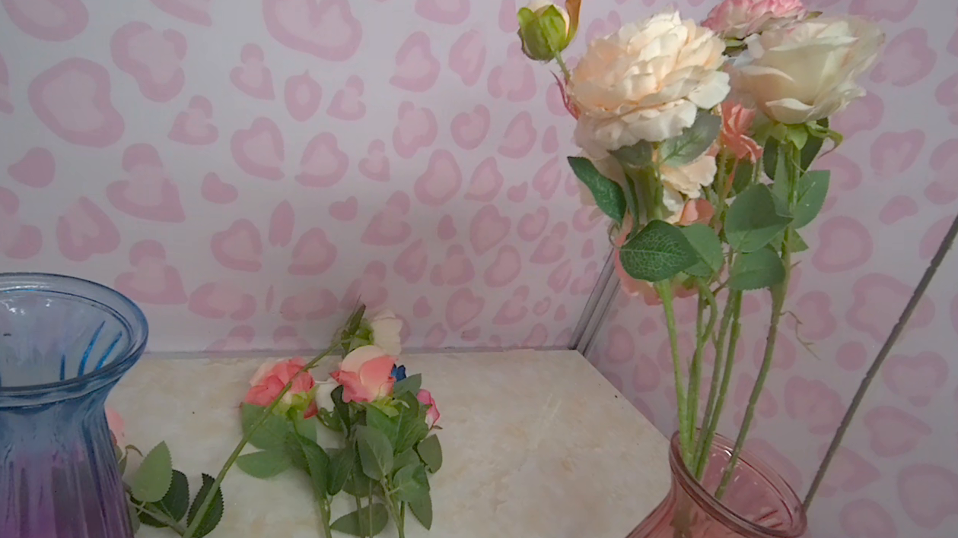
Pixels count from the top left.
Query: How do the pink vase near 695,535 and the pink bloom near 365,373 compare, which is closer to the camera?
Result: pink vase
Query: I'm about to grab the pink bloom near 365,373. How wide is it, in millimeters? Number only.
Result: 65
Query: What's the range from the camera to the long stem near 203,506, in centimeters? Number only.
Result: 42.1
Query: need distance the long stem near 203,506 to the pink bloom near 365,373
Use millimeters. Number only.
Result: 196
